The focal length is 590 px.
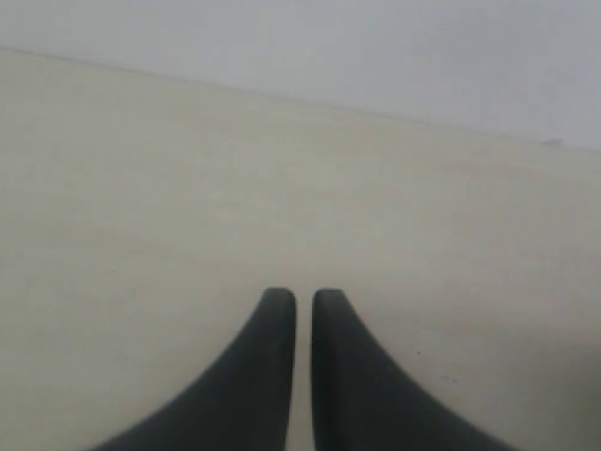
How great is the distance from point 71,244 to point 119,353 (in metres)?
0.10

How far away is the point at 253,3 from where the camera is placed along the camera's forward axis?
59.3cm

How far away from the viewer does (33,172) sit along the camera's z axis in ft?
1.49

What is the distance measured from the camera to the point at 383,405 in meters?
0.08

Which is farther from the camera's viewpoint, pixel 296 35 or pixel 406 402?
pixel 296 35

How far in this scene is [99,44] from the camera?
0.62 meters

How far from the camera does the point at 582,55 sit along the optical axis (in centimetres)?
63.0

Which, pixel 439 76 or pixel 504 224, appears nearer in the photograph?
pixel 504 224

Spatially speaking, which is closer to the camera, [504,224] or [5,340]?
[5,340]

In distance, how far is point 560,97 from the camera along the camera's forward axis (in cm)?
65.9

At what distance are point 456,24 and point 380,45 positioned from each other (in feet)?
0.26

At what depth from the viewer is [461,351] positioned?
0.38 m

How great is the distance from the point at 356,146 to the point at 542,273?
21.5 cm

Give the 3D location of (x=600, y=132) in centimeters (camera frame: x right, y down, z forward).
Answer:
(34.9, -10.9, 68.7)

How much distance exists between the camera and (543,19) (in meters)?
0.60

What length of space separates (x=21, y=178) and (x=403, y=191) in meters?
0.31

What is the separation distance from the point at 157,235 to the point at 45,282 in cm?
8.1

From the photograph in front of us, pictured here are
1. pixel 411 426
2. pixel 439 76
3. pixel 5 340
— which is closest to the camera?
pixel 411 426

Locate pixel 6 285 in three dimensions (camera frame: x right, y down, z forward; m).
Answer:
(-0.172, 0.035, 0.358)

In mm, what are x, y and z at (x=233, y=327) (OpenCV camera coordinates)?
(-40, 61, 363)

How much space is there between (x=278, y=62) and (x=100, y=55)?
18.6cm

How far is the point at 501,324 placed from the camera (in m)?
0.41

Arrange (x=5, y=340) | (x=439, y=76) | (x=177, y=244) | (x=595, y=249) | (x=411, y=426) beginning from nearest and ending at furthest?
(x=411, y=426)
(x=5, y=340)
(x=177, y=244)
(x=595, y=249)
(x=439, y=76)
